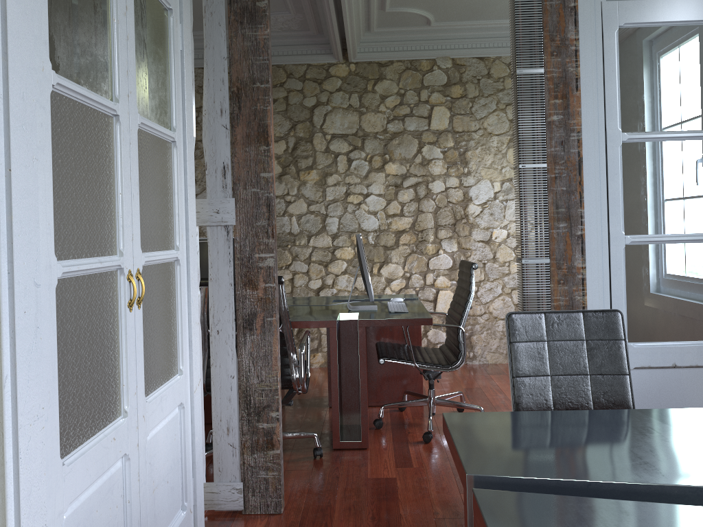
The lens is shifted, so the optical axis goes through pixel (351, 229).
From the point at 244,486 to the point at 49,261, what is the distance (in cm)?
173

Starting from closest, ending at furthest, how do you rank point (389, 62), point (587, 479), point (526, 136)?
point (587, 479)
point (526, 136)
point (389, 62)

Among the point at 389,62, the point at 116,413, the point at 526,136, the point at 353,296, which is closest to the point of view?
the point at 116,413

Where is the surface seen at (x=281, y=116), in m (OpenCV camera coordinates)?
(-0.64, -1.04, 5.56)

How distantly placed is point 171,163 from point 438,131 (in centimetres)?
368

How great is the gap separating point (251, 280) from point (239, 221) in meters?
0.26

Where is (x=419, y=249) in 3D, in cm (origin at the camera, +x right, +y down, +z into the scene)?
(61, 18, 552)

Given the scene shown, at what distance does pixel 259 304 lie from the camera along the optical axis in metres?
2.67

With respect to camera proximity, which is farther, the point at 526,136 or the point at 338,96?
the point at 338,96

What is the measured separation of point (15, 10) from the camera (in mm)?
1199

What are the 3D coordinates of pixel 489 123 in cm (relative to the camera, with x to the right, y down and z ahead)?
(125, -96, 551)

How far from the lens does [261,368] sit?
2673 mm

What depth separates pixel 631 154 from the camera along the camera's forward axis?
2.55 meters

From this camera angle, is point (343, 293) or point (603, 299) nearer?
point (603, 299)

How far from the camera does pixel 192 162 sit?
7.79 ft

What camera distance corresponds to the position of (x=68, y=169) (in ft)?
4.74

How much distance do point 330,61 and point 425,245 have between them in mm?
1888

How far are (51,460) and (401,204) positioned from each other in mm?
4427

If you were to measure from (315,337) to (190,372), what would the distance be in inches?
129

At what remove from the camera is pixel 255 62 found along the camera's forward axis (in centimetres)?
268

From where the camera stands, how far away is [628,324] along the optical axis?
2.55 metres

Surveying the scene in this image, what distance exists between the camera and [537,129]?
2535 millimetres
